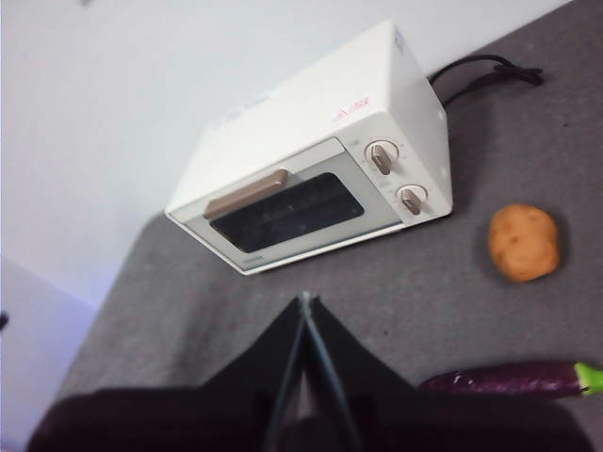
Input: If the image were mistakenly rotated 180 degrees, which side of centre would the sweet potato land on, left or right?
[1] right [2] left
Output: 2
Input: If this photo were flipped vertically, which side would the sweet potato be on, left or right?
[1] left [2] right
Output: 2
